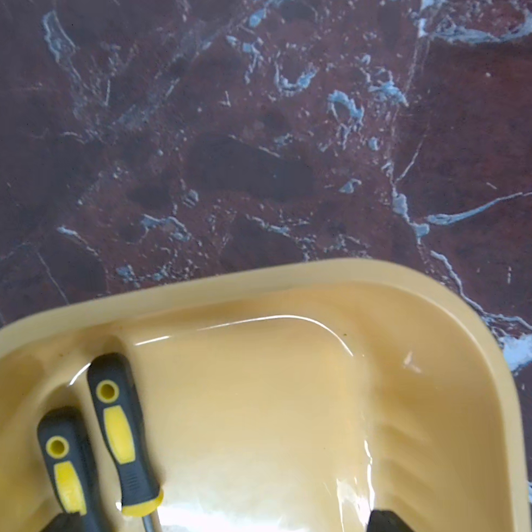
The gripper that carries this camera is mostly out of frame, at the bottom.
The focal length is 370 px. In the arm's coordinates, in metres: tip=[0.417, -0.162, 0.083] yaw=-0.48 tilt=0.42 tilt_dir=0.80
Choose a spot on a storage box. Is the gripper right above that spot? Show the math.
Storage box: at (268, 278)
Where the gripper would land: (205, 436)
Gap right in the picture ≈ 0.012 m
Gap up in the picture ≈ 0.060 m
Picture right, in the arm's axes = (cos(yaw), sin(yaw)) = (cos(-0.48), sin(-0.48)) = (0.887, -0.462)
Picture up, in the arm's axes = (-sin(yaw), cos(yaw)) = (0.462, 0.887)
Move = gap right * picture right + gap up * picture up = 0.012 * (0.887, -0.462) + 0.060 * (0.462, 0.887) = (0.038, 0.048) m
New position = tip + move = (0.417, -0.162) + (0.038, 0.048) = (0.455, -0.114) m
Length of the move = sqrt(0.038^2 + 0.048^2) = 0.061 m
Lined up (within 0.02 m)? 0.061 >= 0.02, so no
